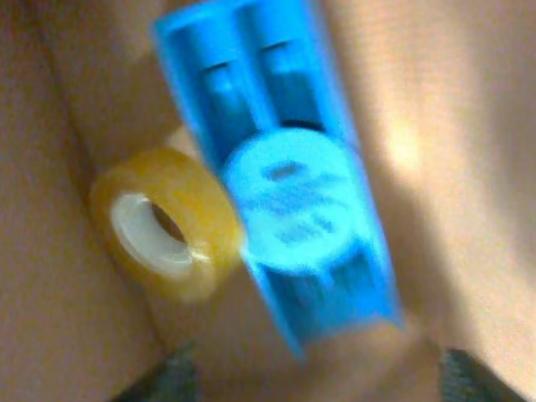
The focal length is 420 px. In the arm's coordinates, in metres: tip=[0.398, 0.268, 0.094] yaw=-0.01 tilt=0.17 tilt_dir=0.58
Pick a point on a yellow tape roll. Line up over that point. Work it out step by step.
Yellow tape roll: pixel (178, 263)
Spot straight below the gripper: (297, 246)
Offset right in the image ≈ -0.046 m
Offset up in the image ≈ -0.006 m
Image right, in the arm's axes = (cos(yaw), sin(yaw)) = (cos(-0.01), sin(-0.01)) = (1.000, -0.010)
Image up, in the arm's axes = (-sin(yaw), cos(yaw)) = (0.010, 1.000)
Move = offset right × image right + offset up × image up = -0.046 × (1.000, -0.010) + (-0.006) × (0.010, 1.000) = (-0.046, -0.006) m
New position = tip + move = (0.398, 0.268) + (-0.046, -0.006) = (0.352, 0.262) m
Length of the move = √((-0.046)² + (-0.006)²) = 0.046 m
Lined up to begin with (within 0.02 m)? 0.046 ≥ 0.02, so no
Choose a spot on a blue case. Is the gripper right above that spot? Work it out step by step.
Blue case: pixel (244, 49)
Spot straight below the gripper: (297, 246)
Offset right in the image ≈ -0.017 m
Offset up in the image ≈ 0.072 m
Image right, in the arm's axes = (cos(yaw), sin(yaw)) = (cos(-0.01), sin(-0.01)) = (1.000, -0.010)
Image up, in the arm's axes = (-sin(yaw), cos(yaw)) = (0.010, 1.000)
Move = offset right × image right + offset up × image up = -0.017 × (1.000, -0.010) + 0.072 × (0.010, 1.000) = (-0.016, 0.072) m
New position = tip + move = (0.398, 0.268) + (-0.016, 0.072) = (0.382, 0.340) m
Length of the move = √((-0.016)² + 0.072²) = 0.074 m
Lined up (within 0.02 m)? 0.074 ≥ 0.02, so no
